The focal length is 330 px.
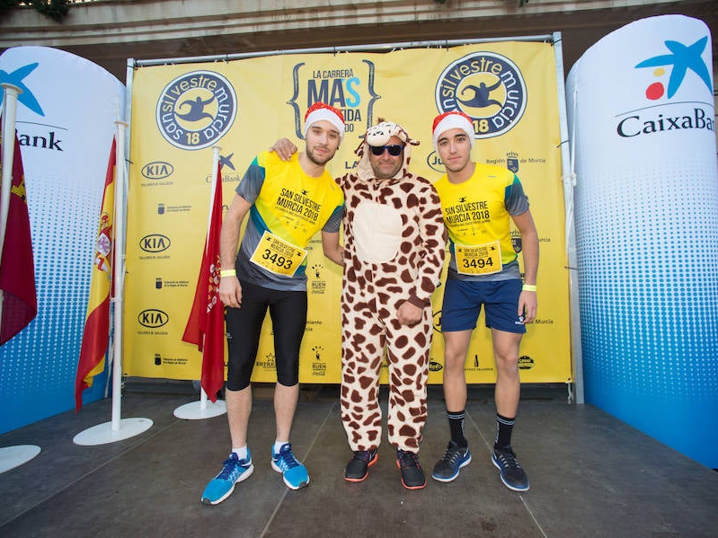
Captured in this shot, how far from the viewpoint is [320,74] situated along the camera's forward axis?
11.1 ft

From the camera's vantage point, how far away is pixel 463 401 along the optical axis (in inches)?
76.6

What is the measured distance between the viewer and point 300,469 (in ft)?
5.97

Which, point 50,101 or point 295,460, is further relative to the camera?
point 50,101

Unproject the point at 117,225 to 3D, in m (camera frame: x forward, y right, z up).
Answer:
(2.57, -1.87, 0.34)

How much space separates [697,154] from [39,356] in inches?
227

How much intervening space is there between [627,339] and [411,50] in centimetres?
336

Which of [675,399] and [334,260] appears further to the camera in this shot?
[675,399]

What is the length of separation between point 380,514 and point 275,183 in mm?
1777

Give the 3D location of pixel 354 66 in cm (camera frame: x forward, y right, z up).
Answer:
(335, -4, 208)

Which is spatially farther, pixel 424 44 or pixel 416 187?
pixel 424 44

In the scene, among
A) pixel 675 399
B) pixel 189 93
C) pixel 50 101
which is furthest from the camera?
pixel 189 93

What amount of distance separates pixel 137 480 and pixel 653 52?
4.83 m

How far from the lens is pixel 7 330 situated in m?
2.29

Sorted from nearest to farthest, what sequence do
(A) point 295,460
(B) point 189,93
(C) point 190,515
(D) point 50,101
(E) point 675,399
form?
(C) point 190,515 → (A) point 295,460 → (E) point 675,399 → (D) point 50,101 → (B) point 189,93

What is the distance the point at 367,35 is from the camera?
3911mm

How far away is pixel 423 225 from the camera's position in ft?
5.83

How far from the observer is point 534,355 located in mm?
3062

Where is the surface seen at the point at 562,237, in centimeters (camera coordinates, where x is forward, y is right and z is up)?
(307, 196, 30)

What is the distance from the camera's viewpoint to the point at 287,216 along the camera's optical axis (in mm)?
1873

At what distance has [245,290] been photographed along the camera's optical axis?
1.84 meters

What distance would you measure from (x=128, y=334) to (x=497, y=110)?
4354mm

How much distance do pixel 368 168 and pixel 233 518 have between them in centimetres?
188
